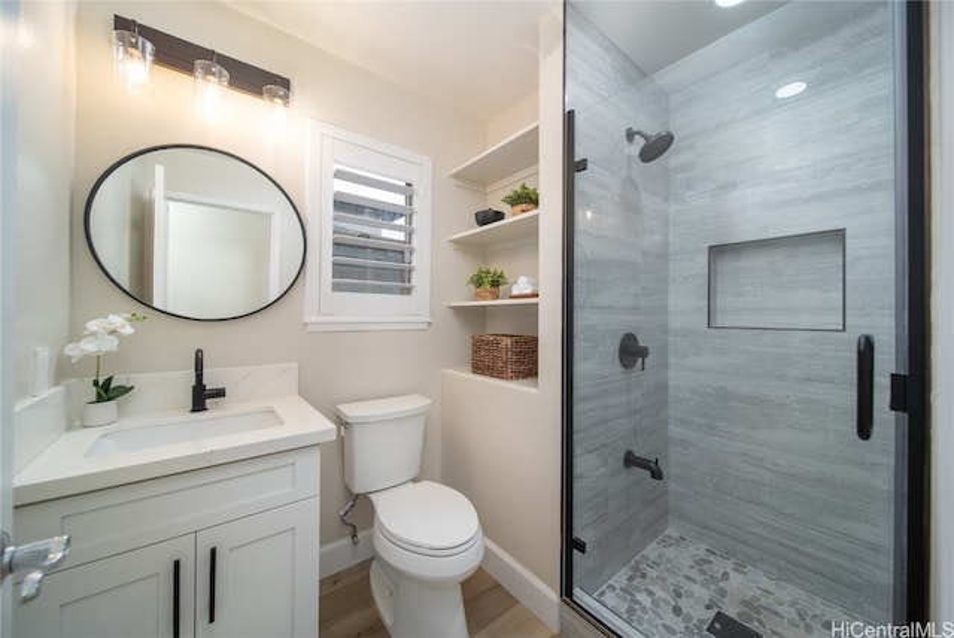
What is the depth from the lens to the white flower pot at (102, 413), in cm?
115.3
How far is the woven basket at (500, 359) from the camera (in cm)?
175.2
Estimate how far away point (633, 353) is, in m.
1.655
